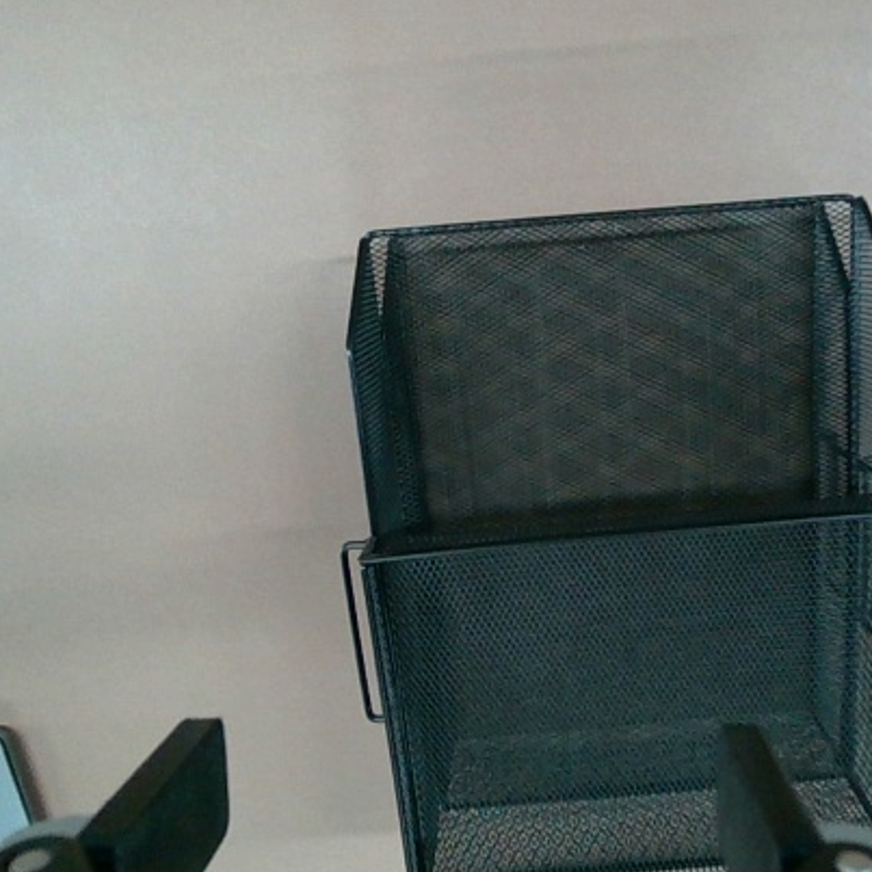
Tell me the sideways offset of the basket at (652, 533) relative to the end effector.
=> About 61 mm to the right.
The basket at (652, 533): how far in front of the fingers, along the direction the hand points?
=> The basket at (652, 533): 184 mm.
